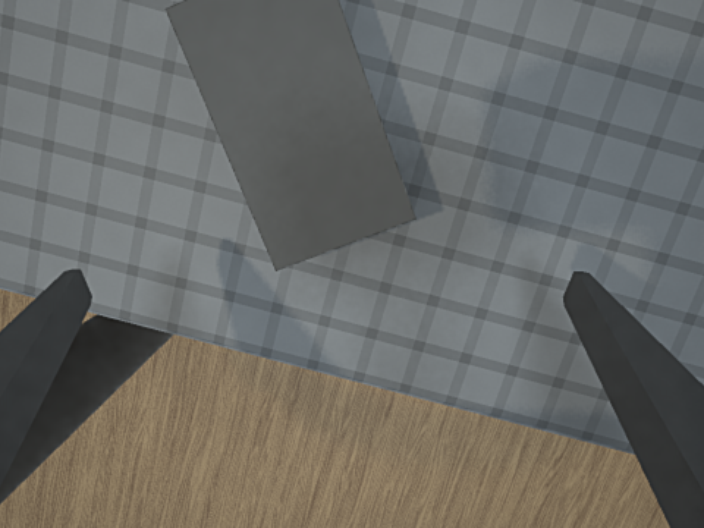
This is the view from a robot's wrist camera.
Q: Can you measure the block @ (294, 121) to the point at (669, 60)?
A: Around 102 millimetres.
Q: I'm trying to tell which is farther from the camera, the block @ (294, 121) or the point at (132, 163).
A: The point at (132, 163), I'd say.
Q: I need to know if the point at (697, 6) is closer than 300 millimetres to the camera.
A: yes
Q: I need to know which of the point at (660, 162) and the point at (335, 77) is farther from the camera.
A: That would be the point at (660, 162).
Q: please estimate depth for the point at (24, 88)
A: 139 millimetres or so.
